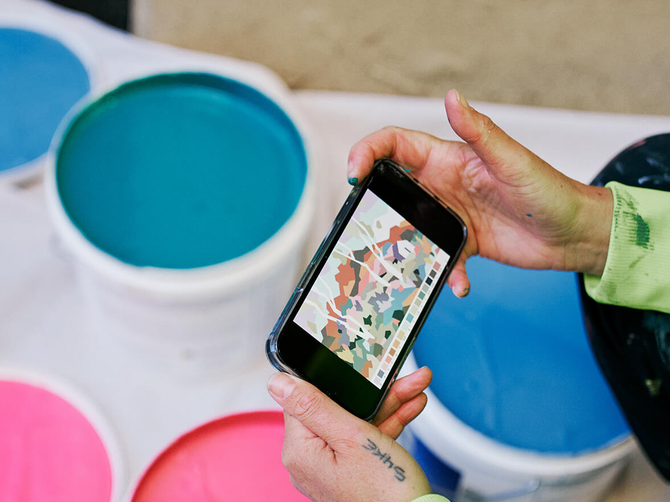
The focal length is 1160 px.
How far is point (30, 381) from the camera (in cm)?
123.5
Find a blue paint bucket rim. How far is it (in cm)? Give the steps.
Position in the image: (206, 274)
Endpoints: (62, 243), (313, 169)
Size in the image = sqrt((313 - 62)^2 + (243 - 169)^2) = 262 px
Real size: about 24.1 cm
Depth = focal length * real size / size in the image = 1160 * 24.1 / 262 = 106.7 cm
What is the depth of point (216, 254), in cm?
109.3
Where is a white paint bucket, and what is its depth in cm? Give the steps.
Position in the image: (185, 214)
Endpoints: (174, 74), (196, 375)
Size in the image = sqrt((196 - 174)^2 + (375 - 74)^2) = 302 px
Real size: about 29.0 cm
Depth = focal length * real size / size in the image = 1160 * 29.0 / 302 = 111.4 cm
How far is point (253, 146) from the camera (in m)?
1.147
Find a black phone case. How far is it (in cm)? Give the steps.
Position in the image: (327, 249)
Endpoints: (292, 375), (421, 183)
Size in the image = sqrt((421 - 292)^2 + (375 - 183)^2) = 231 px
Real size: about 16.8 cm
Depth = focal length * real size / size in the image = 1160 * 16.8 / 231 = 84.4 cm
